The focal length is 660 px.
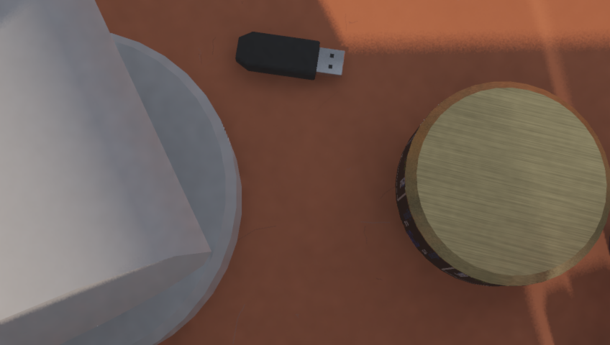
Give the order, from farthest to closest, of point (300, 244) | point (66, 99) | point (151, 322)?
point (300, 244), point (151, 322), point (66, 99)

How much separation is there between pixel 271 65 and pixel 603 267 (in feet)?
0.573

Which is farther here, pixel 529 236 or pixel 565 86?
pixel 565 86

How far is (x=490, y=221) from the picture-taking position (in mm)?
263

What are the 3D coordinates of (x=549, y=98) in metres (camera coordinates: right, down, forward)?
(0.101, -0.030, 0.272)

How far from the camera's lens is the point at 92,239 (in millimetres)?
122

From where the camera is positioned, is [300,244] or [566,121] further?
[300,244]

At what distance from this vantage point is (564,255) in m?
0.261

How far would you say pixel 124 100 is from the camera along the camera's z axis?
0.153m

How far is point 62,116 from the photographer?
0.428 feet

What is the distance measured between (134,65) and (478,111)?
0.143m

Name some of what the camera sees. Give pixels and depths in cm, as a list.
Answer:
- can (503, 185): 26.5 cm

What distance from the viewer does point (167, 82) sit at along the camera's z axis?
0.271m

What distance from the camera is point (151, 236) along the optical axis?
133mm

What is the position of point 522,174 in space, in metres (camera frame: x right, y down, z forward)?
(0.088, 0.001, 0.266)

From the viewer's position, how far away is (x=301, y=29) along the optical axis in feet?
1.026

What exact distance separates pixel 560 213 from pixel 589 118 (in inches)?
2.66

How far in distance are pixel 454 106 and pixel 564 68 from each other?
3.01 inches
